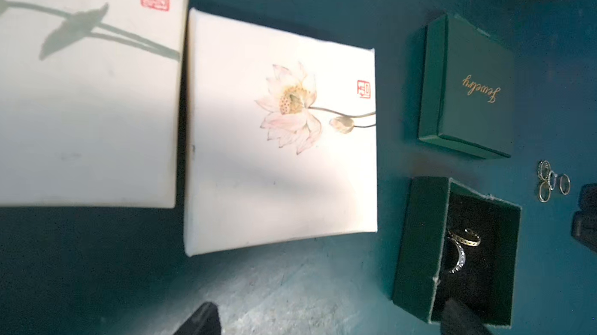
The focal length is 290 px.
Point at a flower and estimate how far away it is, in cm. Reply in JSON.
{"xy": [291, 124], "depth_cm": 12.5}
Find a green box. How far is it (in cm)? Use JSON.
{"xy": [466, 115], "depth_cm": 20.0}
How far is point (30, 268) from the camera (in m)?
0.109
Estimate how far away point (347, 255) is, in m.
0.174
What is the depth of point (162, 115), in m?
0.102
